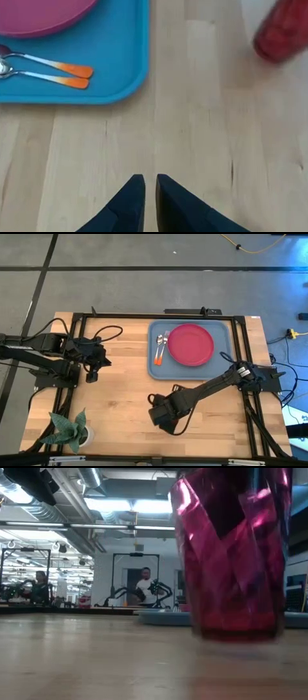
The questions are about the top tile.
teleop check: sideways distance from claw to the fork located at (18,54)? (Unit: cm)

left 17.5 centimetres

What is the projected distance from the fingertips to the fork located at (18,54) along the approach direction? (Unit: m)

about 0.323 metres

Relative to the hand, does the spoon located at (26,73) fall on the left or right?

left

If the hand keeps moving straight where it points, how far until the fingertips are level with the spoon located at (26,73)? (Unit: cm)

about 29.9 centimetres

